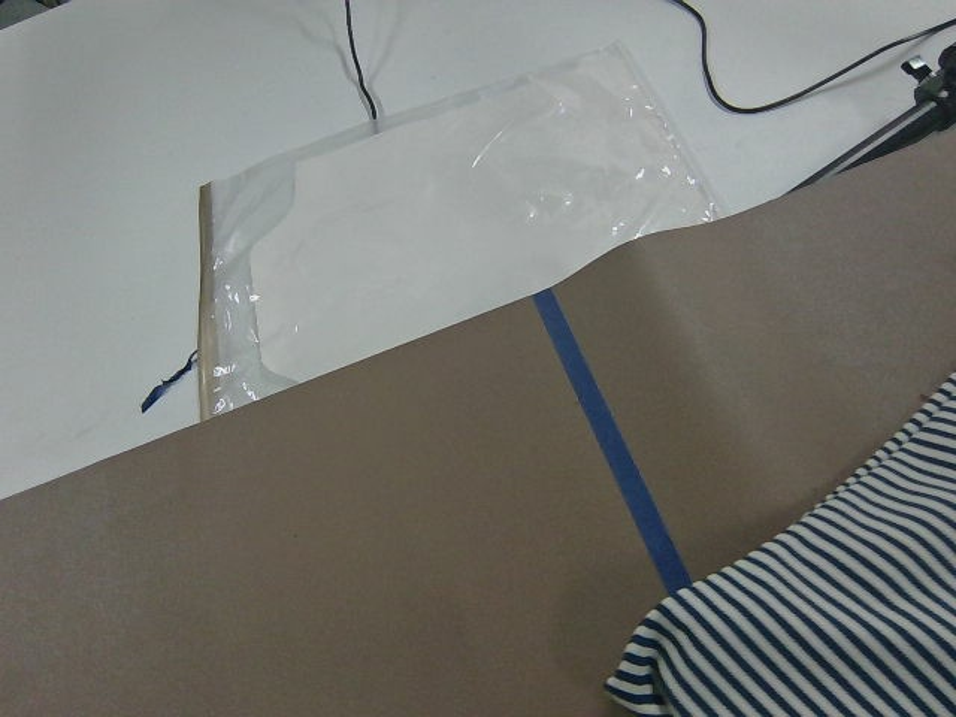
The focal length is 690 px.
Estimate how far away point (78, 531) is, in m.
0.33
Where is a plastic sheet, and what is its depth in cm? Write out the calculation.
Location: (374, 238)
Edges: (200, 303), (668, 124)
Size in pixels = sqrt((668 - 200)^2 + (303 - 124)^2) = 501 px
Real size: about 37.7 cm
Distance = focal length * real size / size in pixels = 690 * 37.7 / 501 = 51.9 cm
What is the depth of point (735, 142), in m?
0.50
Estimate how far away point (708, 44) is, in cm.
55.5
